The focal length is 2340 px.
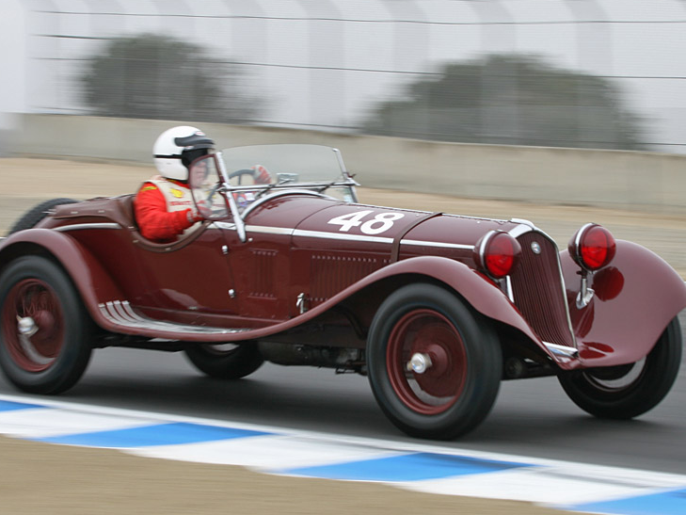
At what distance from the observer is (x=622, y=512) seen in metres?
8.39

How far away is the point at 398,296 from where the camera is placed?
414 inches

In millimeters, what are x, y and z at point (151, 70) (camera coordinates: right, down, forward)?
(-3781, -3689, 46134)

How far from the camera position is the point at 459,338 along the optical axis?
33.8 feet

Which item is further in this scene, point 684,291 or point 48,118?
point 48,118

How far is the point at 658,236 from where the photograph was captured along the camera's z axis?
3090 cm

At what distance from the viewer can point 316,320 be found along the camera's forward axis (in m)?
11.2

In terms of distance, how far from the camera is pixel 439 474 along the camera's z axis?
30.6ft

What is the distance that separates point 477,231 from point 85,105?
123ft

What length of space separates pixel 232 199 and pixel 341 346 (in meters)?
1.28

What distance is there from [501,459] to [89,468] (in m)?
1.82

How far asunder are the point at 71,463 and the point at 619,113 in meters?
28.6

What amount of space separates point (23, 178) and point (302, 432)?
32296 millimetres

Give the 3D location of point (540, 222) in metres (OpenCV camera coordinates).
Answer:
(2.78, -0.49, 32.91)

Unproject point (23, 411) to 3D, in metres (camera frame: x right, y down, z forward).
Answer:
(-1.57, 0.76, 11.56)

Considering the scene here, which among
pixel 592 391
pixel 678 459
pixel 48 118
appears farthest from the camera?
pixel 48 118

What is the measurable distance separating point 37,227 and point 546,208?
24422 millimetres

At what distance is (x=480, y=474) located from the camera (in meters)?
9.40

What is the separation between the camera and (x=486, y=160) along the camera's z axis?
39.3m

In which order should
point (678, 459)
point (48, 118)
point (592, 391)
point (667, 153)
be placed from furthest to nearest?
point (48, 118)
point (667, 153)
point (592, 391)
point (678, 459)

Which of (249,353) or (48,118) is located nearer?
(249,353)

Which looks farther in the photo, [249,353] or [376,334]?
[249,353]

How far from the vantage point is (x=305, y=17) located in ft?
138
